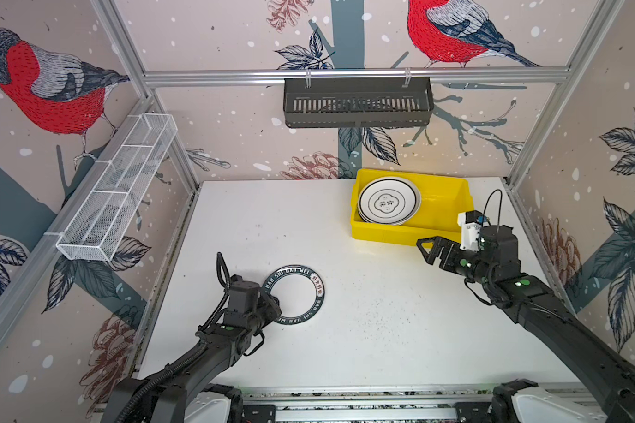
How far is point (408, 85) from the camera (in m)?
0.962
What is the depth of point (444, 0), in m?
0.856
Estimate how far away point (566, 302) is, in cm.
98.6
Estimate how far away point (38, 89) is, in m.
0.659
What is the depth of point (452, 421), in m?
0.754
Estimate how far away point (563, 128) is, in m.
1.031
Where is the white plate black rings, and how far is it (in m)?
(385, 201), 1.106 m
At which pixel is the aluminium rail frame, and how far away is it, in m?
(368, 416), 0.762 m
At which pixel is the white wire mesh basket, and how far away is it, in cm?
(100, 222), 73.3 cm
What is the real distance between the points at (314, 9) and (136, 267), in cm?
85.5
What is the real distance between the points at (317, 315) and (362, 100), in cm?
68.7
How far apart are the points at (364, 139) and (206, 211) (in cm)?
61.4
